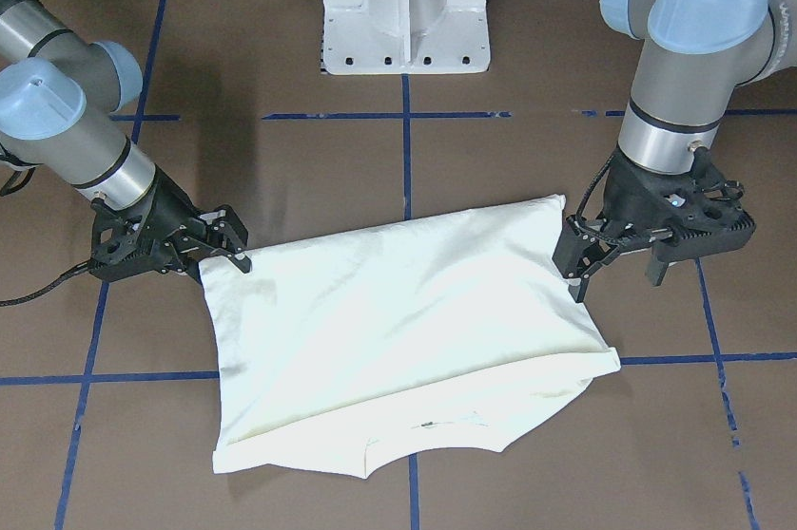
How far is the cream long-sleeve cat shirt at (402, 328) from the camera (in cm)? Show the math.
Actual size ≈ 28.7 cm
Opposite edges: (383, 223), (420, 432)
Size in the image = √((420 - 383)² + (432 - 223)²) = 212 px
Focal length ≈ 660 px
Distance from the camera = focal length · actual size / size in the image = 660 · 28.7 / 212 = 89.3 cm
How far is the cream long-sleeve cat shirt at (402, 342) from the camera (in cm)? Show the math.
Actual size ≈ 47.9 cm
Opposite edges: (216, 375), (588, 310)
Size in the image = √((588 - 216)² + (375 - 310)²) = 378 px
Distance from the camera = focal length · actual size / size in the image = 660 · 47.9 / 378 = 83.6 cm
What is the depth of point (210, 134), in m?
0.968
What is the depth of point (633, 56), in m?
1.069
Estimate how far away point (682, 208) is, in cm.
57.3
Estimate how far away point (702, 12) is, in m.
0.448
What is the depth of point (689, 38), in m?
0.463
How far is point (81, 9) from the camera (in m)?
1.065
